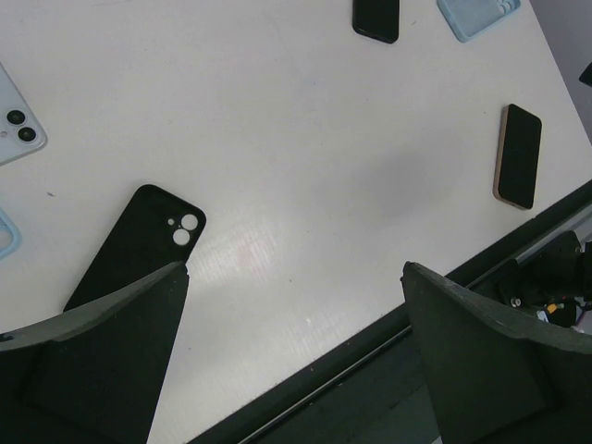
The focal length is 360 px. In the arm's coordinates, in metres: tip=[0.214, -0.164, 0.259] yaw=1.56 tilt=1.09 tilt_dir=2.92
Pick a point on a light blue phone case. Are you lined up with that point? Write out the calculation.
Light blue phone case: pixel (9, 228)
Spot straight below the gripper: (209, 280)
Offset right in the picture ≈ -0.177 m
Offset up in the picture ≈ 0.044 m
Picture right, in the arm's axes = (cos(yaw), sin(yaw)) = (cos(1.56), sin(1.56)) = (0.011, 1.000)
Picture up, in the arm's axes = (-sin(yaw), cos(yaw)) = (-1.000, 0.011)
Move = offset right × picture right + offset up × picture up = -0.177 × (0.011, 1.000) + 0.044 × (-1.000, 0.011) = (-0.046, -0.177) m
Target = tip + move = (0.214, -0.164) + (-0.046, -0.177) = (0.168, -0.341) m
Distance to move = √((-0.046)² + (-0.177)²) = 0.183 m
Lined up (within 0.02 m)? 0.183 ≥ 0.02, so no
